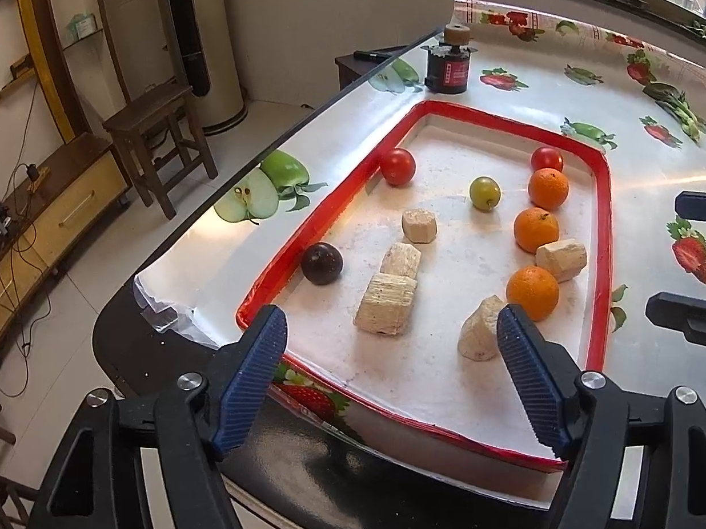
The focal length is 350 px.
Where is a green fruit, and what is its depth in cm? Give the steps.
Location: (482, 190)
Opposite edges: (485, 176), (485, 211)
Size in the image = 211 - 176 = 35 px
Real size ≈ 2.8 cm
Distance = focal length * real size / size in the image = 350 * 2.8 / 35 = 28.0 cm
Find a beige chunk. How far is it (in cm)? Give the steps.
Location: (384, 309)
Opposite edges: (377, 333), (393, 274)
Size in the image = sqrt((393 - 377)^2 + (333 - 274)^2) = 61 px
Real size ≈ 3.6 cm
Distance = focal length * real size / size in the image = 350 * 3.6 / 61 = 20.7 cm
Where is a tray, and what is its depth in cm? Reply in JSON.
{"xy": [413, 379], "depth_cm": 18.8}
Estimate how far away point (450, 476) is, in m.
0.141
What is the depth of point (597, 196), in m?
0.297
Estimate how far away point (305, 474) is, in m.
0.141
